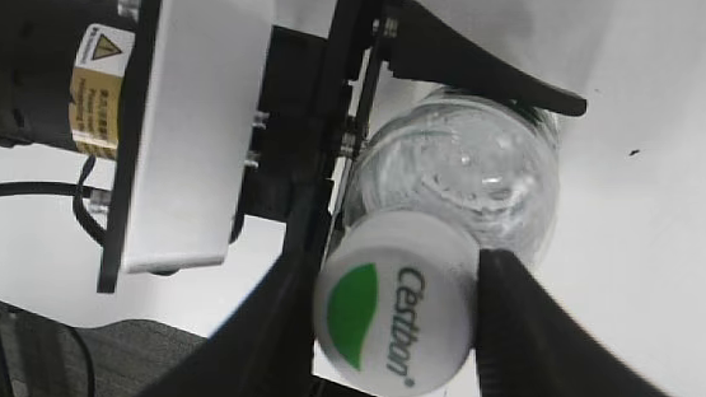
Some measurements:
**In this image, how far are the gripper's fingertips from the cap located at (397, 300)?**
Roughly 1.5 cm.

